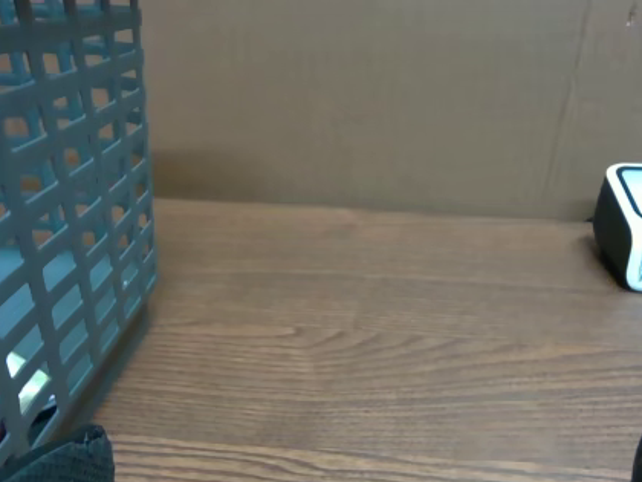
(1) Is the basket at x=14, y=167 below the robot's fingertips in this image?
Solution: no
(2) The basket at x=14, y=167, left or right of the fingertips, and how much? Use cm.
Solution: 13.7 left
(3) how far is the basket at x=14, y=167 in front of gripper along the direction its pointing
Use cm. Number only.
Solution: 12.0
